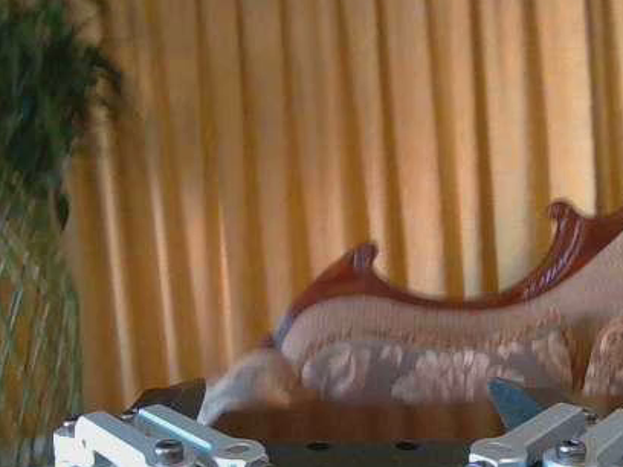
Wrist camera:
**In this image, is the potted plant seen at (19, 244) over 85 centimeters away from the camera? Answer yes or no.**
yes

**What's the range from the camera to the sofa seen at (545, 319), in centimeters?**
155.2 centimeters

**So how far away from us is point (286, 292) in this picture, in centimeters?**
233.1 centimeters

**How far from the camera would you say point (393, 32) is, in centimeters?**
224.4 centimeters

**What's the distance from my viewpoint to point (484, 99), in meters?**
2.207 meters

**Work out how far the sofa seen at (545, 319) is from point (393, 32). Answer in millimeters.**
1232 millimeters

